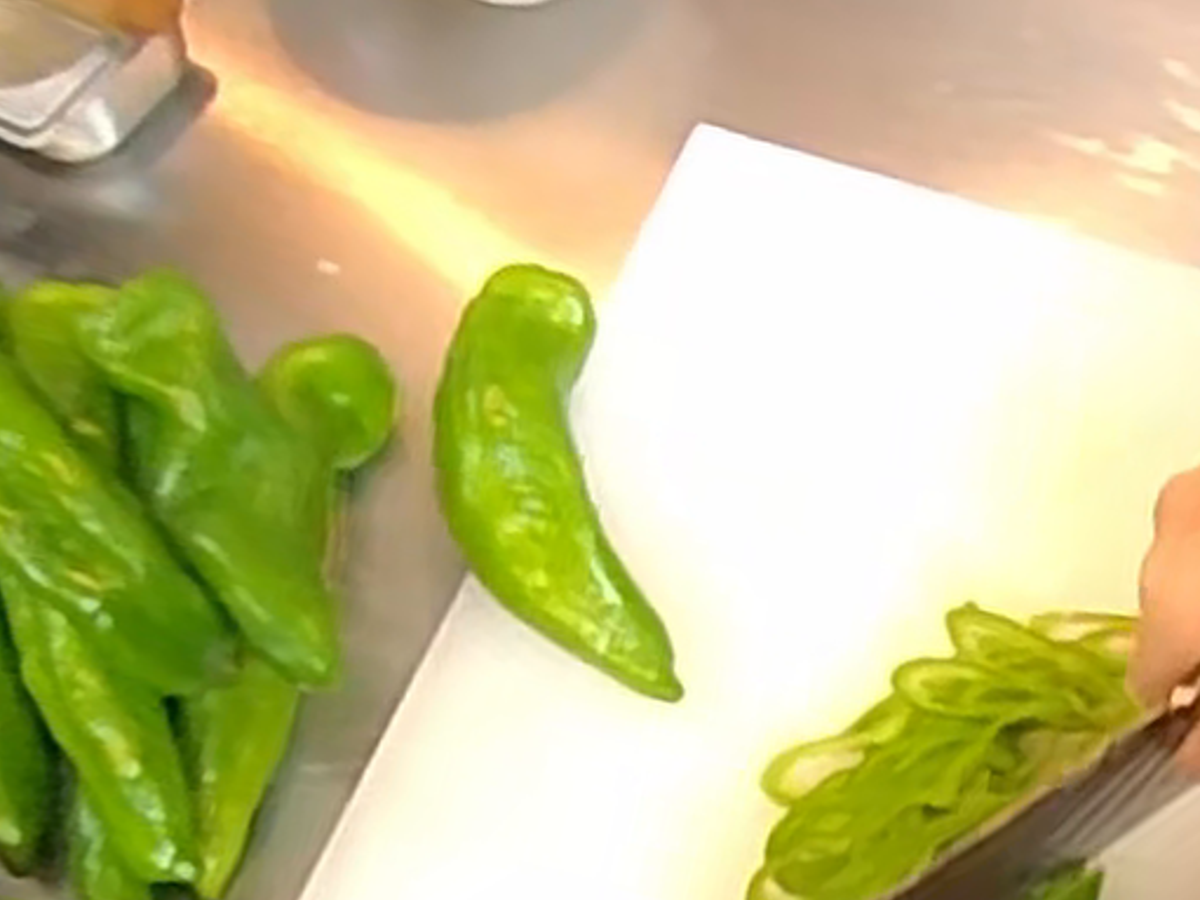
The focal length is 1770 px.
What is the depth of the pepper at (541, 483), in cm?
54.6
